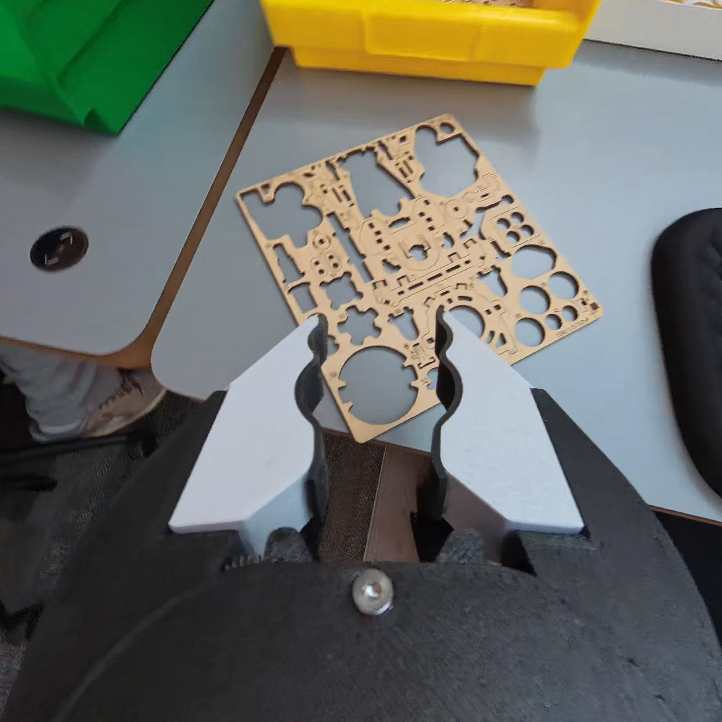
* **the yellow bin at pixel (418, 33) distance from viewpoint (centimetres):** 22
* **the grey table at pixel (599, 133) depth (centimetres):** 24
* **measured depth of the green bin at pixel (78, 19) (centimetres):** 21
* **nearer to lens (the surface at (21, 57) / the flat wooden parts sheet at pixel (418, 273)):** flat wooden parts sheet at pixel (418, 273)
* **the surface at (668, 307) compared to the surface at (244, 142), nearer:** surface at (668, 307)
